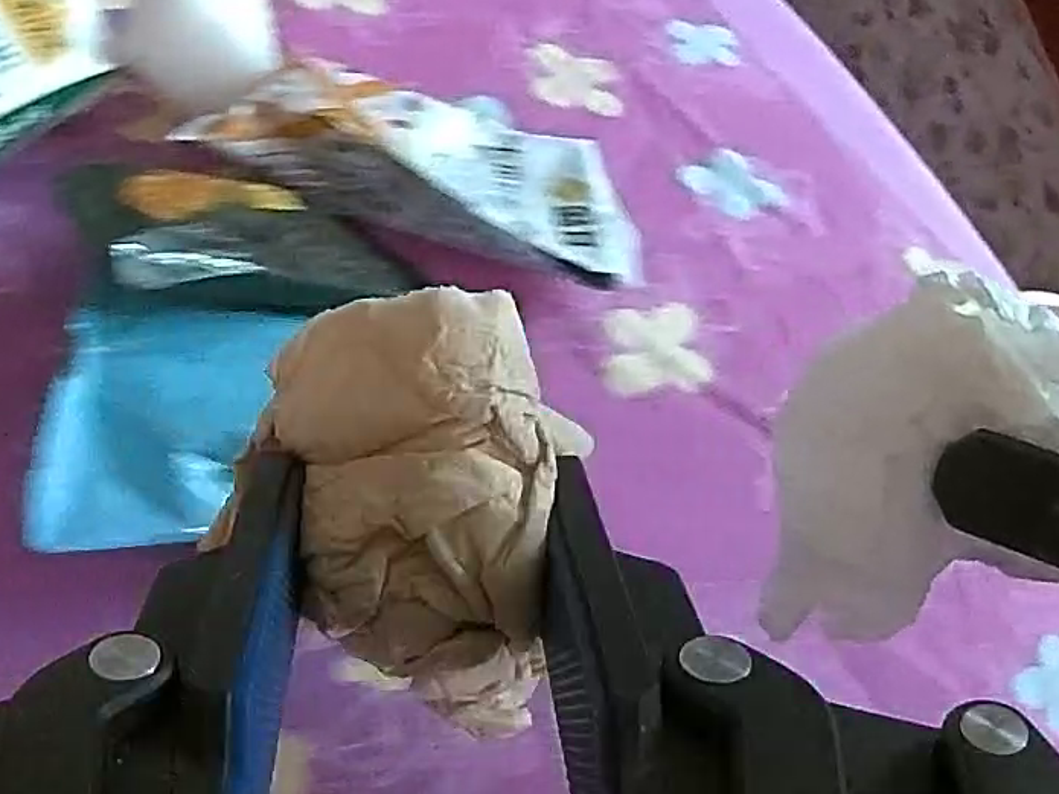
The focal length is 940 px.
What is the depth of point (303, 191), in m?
0.233
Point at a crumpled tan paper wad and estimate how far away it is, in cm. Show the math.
Pixel: (428, 471)
Opposite edges: (365, 663), (461, 290)
Apparent size = sqrt((461 - 365)^2 + (663 - 290)^2) = 385 px
Real size: about 4.7 cm
Distance from the camera = focal length * real size / apparent size = 940 * 4.7 / 385 = 11.5 cm
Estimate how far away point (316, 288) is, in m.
0.221
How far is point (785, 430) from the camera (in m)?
0.162
